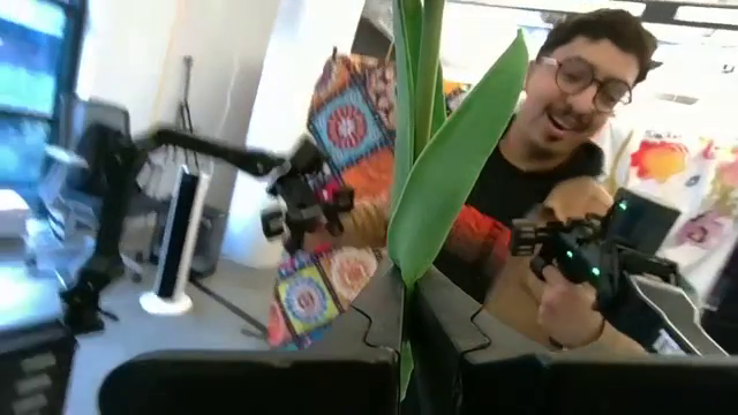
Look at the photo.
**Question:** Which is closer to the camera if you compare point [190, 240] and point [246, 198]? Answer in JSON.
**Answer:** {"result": "point [190, 240]"}

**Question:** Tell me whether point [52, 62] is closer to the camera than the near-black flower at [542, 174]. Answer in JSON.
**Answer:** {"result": null}

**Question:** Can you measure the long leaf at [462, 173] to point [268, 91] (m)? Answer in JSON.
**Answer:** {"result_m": 3.7}

